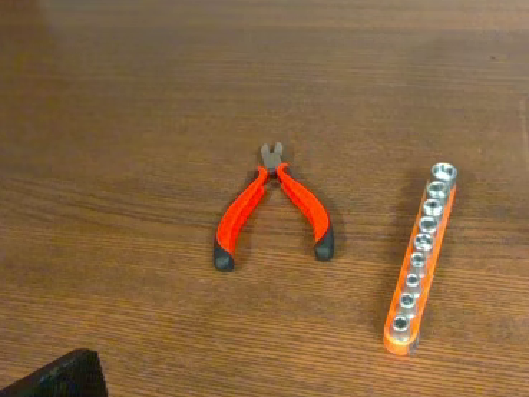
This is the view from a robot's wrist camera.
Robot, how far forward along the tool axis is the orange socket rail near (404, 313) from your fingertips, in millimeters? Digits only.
117
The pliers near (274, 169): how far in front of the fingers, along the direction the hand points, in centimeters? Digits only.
22.8
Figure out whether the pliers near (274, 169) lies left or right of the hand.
left
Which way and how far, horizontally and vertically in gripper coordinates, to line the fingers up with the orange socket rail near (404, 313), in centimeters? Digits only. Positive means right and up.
+3.9, -7.9
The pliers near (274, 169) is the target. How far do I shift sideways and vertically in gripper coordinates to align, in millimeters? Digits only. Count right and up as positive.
-37, -45
